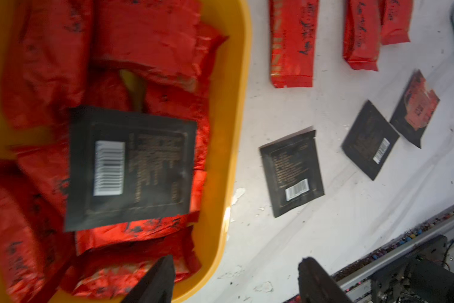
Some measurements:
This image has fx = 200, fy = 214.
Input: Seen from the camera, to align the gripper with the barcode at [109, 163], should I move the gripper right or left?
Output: left
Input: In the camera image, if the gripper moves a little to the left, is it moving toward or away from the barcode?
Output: toward
